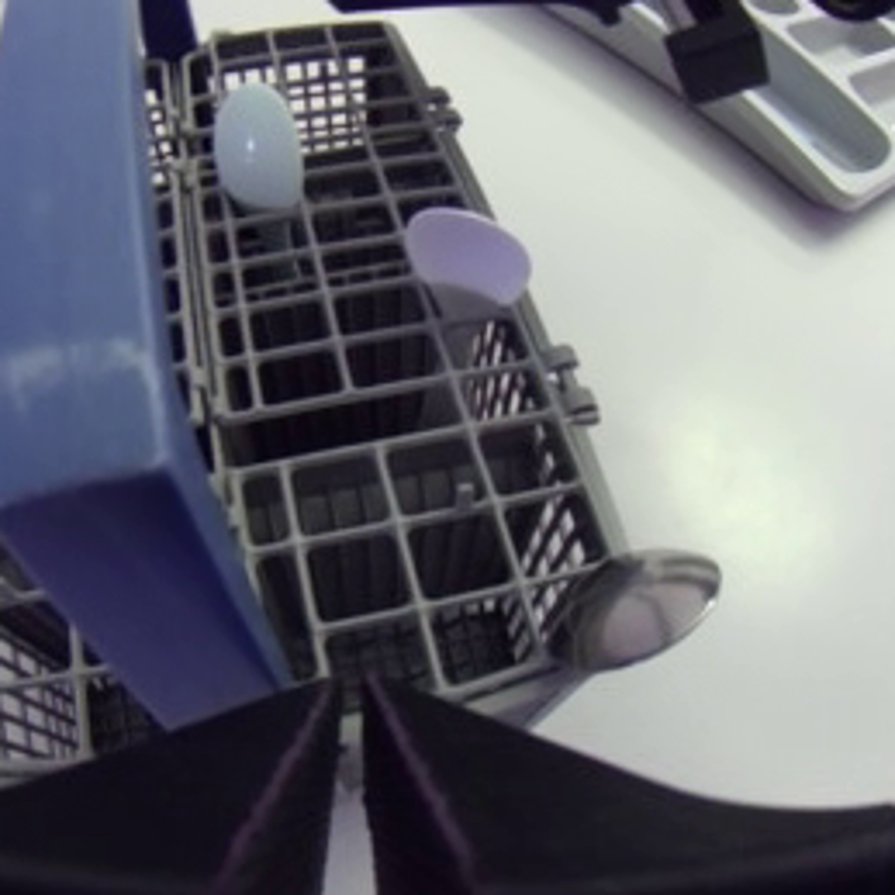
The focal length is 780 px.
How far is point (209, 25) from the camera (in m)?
0.444
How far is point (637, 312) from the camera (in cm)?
31.9
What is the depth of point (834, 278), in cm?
32.7
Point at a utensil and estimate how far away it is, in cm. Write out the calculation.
Location: (464, 250)
Opposite edges: (437, 209), (500, 308)
Size in the image = sqrt((500 - 437)^2 + (308 - 209)^2) = 117 px
True size: about 2.9 cm
Distance from the camera = focal length * true size / size in the image = 780 * 2.9 / 117 = 19.3 cm
